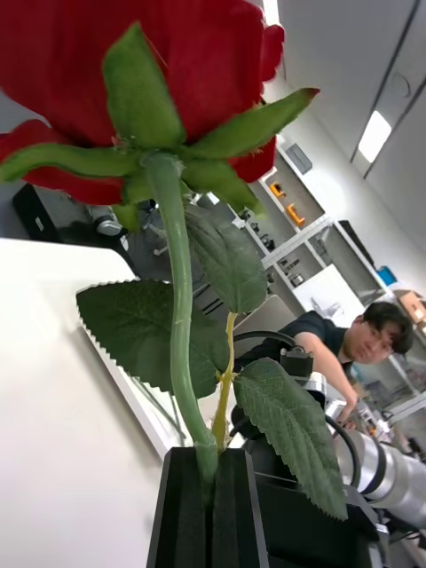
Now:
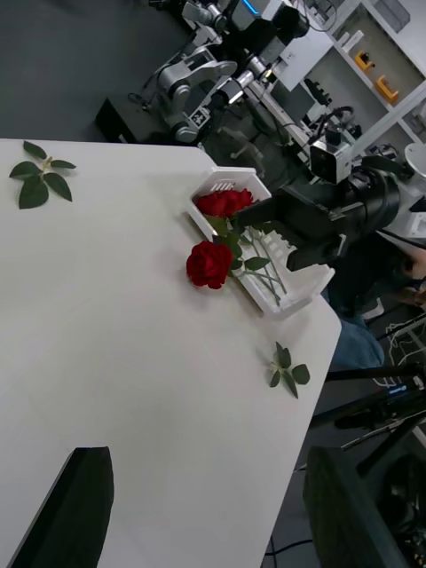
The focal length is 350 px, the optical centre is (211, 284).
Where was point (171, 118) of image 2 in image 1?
[96, 211]
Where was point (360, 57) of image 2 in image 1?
[274, 186]
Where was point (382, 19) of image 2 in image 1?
[292, 162]
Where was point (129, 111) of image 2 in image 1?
[51, 197]
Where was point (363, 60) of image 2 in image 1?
[277, 189]
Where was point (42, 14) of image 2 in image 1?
out of view
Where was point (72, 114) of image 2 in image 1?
out of view
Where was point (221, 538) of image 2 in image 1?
out of view
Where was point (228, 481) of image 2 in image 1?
out of view
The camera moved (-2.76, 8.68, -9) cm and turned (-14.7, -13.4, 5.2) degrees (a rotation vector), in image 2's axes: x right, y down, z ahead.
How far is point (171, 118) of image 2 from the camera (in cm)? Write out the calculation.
Match in image 1: (96, 211)
Lens distortion: small
Without the rotation = (96, 211) rotated by (14.7, 13.4, -5.2) degrees = (166, 124)
Shift in y = 124 - 118 = 6 px, too small to triangulate
Estimated depth ≈ 218.6 cm
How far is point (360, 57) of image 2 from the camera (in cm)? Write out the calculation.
Match in image 1: (274, 186)
Lens distortion: small
Without the rotation = (274, 186) rotated by (14.7, 13.4, -5.2) degrees = (362, 55)
Shift in x = 362 - 360 = 2 px, too small to triangulate
Estimated depth ≈ 465.5 cm
